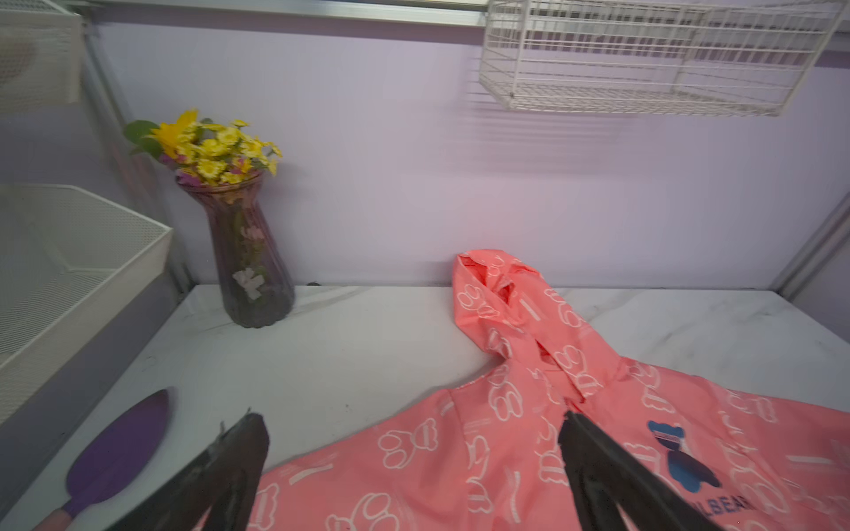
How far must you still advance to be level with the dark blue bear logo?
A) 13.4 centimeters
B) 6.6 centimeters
A
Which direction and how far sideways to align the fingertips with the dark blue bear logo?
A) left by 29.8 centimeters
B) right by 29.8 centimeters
B
